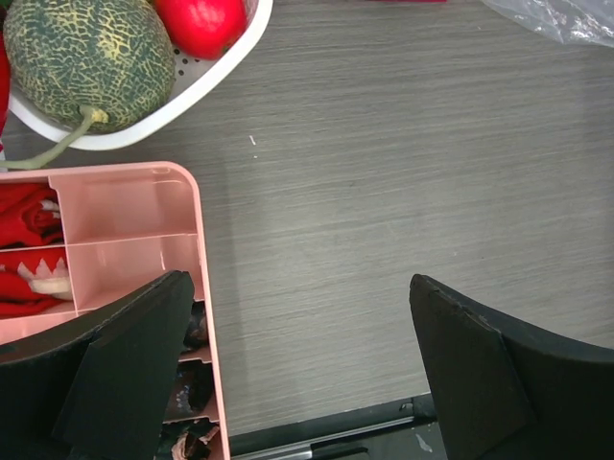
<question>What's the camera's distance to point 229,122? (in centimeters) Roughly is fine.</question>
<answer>Its depth is about 40 centimeters.</answer>
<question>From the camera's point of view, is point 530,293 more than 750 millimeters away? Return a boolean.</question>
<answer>False</answer>
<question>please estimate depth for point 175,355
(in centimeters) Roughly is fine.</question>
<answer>Estimated at 13 centimeters.</answer>
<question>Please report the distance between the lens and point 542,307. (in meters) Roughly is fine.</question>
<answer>I'd estimate 0.49 meters.</answer>
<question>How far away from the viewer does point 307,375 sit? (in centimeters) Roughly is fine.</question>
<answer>Approximately 44 centimeters.</answer>
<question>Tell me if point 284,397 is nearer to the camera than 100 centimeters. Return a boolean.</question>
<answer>True</answer>
